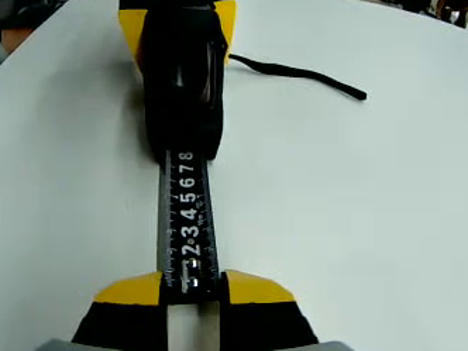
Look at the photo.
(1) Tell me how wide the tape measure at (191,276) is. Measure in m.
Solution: For the tape measure at (191,276), the width is 0.025 m.
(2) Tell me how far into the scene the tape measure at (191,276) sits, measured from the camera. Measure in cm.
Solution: In camera coordinates, the tape measure at (191,276) has a depth of 11.4 cm.
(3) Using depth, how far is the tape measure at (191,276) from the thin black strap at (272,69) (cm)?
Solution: Taking depth into account, the tape measure at (191,276) and the thin black strap at (272,69) are 20.0 cm apart.
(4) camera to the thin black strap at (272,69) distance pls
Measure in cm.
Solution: The thin black strap at (272,69) has a depth from the camera of 26.1 cm.
